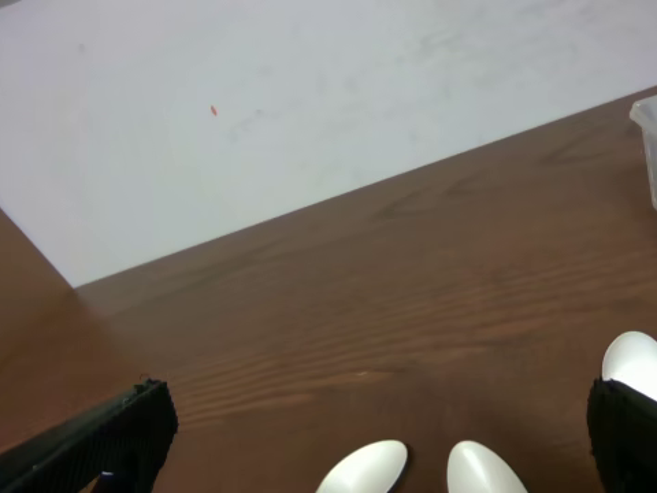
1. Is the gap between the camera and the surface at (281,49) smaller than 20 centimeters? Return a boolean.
False
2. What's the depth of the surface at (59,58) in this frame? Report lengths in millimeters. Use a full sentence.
The surface at (59,58) sits 555 millimeters from the camera.
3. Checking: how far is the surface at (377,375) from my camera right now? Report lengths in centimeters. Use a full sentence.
From the viewpoint of this photo, the surface at (377,375) is 32.8 centimeters away.
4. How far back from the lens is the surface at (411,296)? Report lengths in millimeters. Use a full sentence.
The surface at (411,296) sits 387 millimeters from the camera.
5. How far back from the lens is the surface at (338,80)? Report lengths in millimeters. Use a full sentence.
Looking through the camera, the surface at (338,80) is about 539 millimeters away.
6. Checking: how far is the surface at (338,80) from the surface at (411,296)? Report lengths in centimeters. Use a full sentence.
Measured point to point, the surface at (338,80) and the surface at (411,296) are 29.4 centimeters apart.
